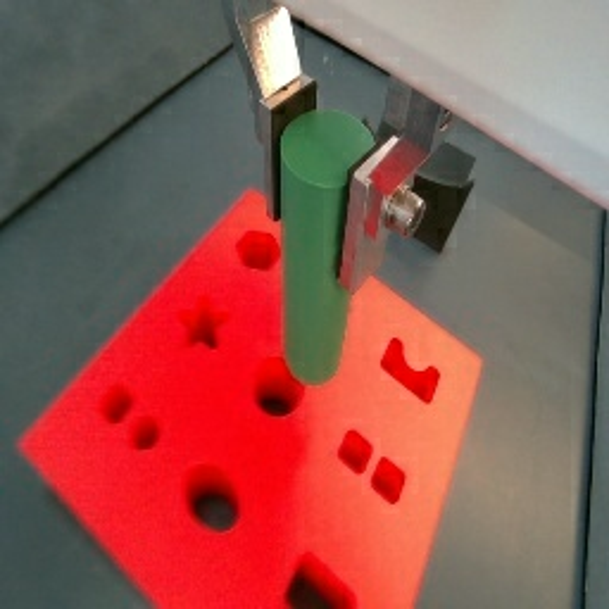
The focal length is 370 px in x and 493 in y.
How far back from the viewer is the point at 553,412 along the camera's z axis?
0.335m

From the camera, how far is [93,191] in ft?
1.256

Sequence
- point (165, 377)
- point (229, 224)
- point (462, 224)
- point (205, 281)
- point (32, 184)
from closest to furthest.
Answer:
point (165, 377), point (205, 281), point (229, 224), point (32, 184), point (462, 224)

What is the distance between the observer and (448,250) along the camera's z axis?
0.413m

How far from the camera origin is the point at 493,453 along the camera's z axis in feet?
1.014

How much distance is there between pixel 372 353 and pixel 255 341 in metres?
0.087

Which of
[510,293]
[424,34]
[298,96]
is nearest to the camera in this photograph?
[424,34]

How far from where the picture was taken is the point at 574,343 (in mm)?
376

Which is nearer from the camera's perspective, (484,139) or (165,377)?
(165,377)

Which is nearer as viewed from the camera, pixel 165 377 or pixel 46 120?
pixel 165 377

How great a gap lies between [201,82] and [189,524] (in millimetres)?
432

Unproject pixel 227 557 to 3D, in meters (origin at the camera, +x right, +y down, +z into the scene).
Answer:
(-0.039, 0.104, 0.205)

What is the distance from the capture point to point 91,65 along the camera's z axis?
399mm

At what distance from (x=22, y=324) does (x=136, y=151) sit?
188 mm

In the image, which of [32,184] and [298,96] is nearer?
[298,96]

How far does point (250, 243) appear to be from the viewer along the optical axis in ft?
1.063

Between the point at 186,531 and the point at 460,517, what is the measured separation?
0.201 metres

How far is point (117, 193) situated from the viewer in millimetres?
385

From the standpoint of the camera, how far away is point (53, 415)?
0.228 metres

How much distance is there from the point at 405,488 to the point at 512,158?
0.440m

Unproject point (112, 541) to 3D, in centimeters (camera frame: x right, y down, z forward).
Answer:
(-10.1, 9.6, 20.2)

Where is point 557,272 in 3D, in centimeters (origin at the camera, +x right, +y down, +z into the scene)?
(29.8, -3.0, 42.2)
